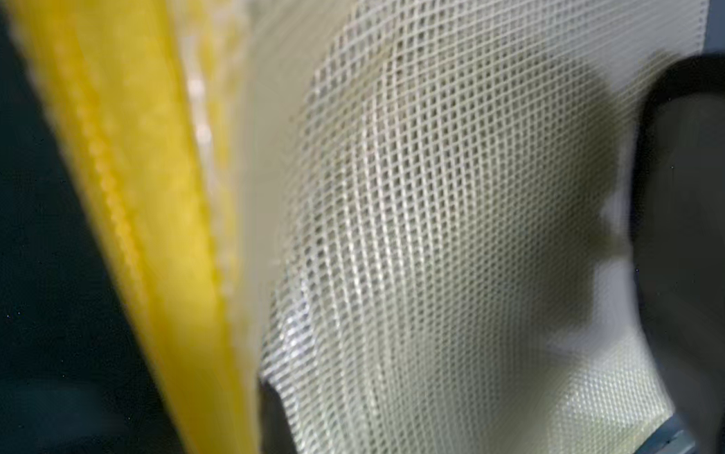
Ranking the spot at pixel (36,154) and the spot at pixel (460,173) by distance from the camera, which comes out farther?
The spot at pixel (460,173).

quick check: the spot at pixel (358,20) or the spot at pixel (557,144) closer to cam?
The spot at pixel (358,20).

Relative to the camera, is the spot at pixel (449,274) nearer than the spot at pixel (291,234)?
No.

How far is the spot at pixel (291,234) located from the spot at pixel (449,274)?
0.049 metres.

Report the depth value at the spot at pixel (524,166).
0.127 metres.

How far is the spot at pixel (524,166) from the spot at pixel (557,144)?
0.012 metres.

